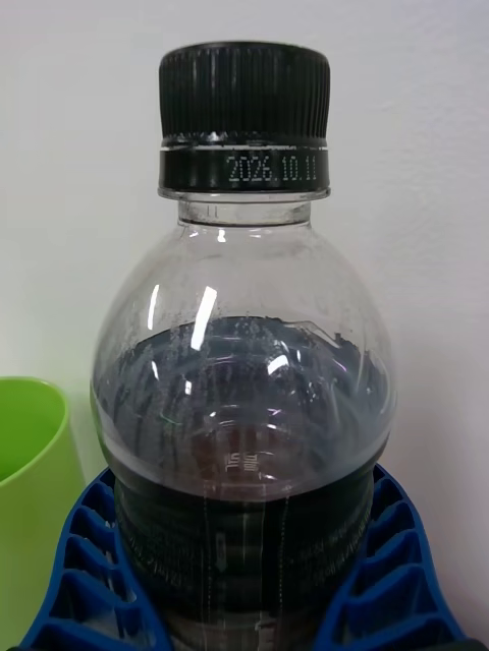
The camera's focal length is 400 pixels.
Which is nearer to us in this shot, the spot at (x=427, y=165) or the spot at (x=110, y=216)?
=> spot at (x=427, y=165)
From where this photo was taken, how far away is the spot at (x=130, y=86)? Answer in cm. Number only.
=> 25.1
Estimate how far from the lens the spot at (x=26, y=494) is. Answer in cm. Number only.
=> 28.6
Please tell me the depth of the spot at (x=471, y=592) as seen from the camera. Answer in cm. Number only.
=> 38.2
